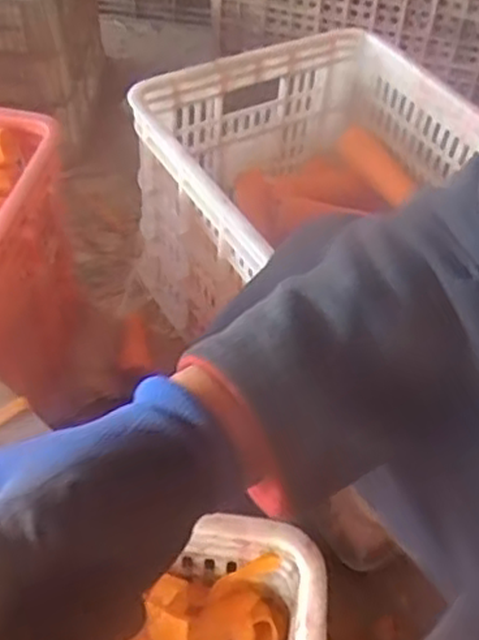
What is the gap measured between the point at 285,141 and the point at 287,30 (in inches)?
10.37

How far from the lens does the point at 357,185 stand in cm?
103.2

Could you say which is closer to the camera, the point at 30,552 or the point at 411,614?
the point at 30,552

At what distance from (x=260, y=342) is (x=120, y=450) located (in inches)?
3.03

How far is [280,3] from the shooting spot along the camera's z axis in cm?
107.6

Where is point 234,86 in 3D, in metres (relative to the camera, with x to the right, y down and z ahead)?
(-0.006, -0.278, 0.862)

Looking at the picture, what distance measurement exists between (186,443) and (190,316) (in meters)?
0.615

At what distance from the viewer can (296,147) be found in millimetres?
979

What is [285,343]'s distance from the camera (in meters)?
0.318

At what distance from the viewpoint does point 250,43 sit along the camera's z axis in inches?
44.79

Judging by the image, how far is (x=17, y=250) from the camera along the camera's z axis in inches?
28.40

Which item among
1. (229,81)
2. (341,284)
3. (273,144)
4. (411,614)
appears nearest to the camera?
(341,284)

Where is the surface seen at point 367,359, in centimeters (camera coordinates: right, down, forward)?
(5.8, 1.8, 33.1)

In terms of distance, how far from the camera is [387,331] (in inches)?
13.10

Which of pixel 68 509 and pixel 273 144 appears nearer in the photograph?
pixel 68 509

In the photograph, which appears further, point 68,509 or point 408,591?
point 408,591

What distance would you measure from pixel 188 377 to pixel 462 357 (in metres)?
0.132

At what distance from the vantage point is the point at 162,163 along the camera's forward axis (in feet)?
2.633

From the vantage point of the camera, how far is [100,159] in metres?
1.143

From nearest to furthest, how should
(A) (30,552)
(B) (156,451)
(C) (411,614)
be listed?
1. (A) (30,552)
2. (B) (156,451)
3. (C) (411,614)

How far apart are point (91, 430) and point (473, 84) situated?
0.956 meters

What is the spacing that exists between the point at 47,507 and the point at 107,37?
4.217ft

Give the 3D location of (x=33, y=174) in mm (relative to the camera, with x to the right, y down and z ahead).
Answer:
(-197, -139, 701)
